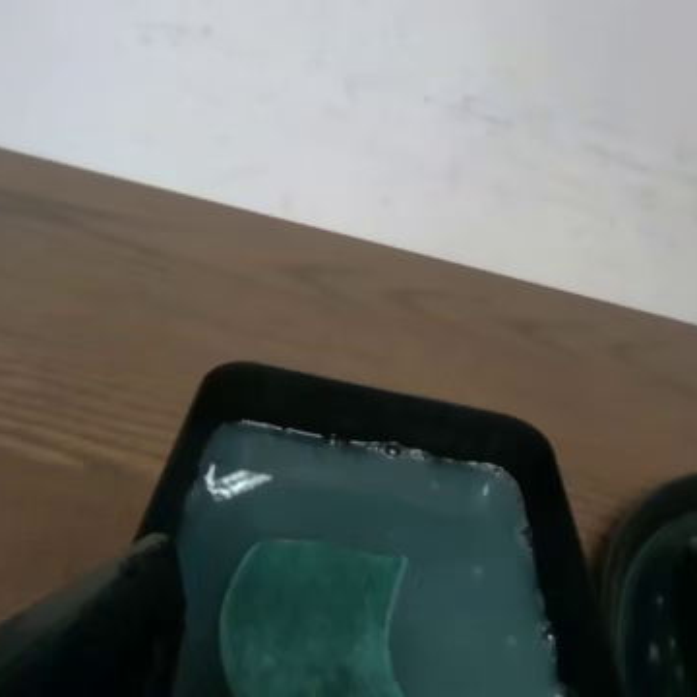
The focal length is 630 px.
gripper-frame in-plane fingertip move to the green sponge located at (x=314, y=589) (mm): left by 43 / down by 116
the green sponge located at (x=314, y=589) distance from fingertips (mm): 162
